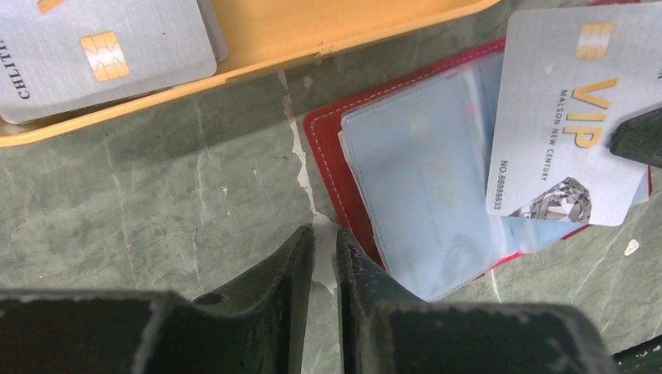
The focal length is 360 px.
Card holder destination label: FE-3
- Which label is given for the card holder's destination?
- FE-3
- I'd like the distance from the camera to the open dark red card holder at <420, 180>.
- The estimated depth of the open dark red card holder at <420, 180> from the camera is 5.8 inches.
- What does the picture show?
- A gripper's dark fingers are over a grey-green, veined surface with an open red card holder, a silver VIP card and an orange tray of cards.
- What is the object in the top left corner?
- It is an orange tray holding silver cards with gold chips.
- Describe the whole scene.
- An orange tray with silver chip cards sits at the upper left of a grey-green surface with pale veins. To the right is an open dark red holder with clear, bluish sleeves, and a silver VIP card is held over it by a dark tip. Dark gripper fingers reach in from the bottom edge.
